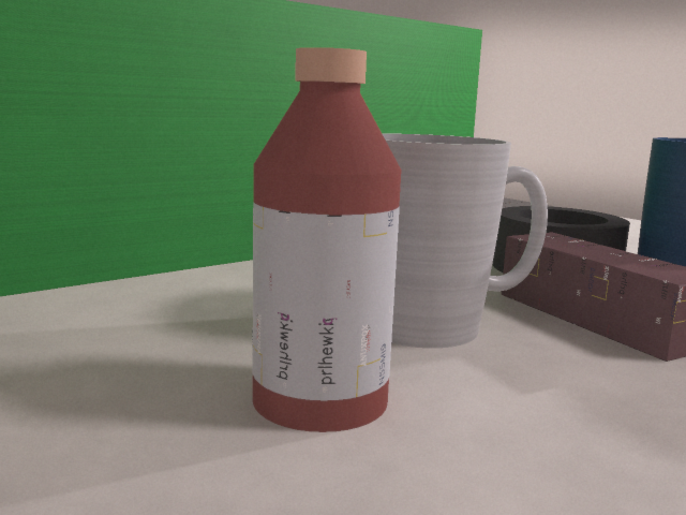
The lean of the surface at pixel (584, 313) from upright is 0 degrees.
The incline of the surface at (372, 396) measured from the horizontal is 89 degrees.
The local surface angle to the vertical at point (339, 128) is 31 degrees.
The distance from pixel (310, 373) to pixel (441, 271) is 122 millimetres.
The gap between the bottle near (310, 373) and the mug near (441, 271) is 45 millimetres.
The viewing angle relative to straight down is 76 degrees.
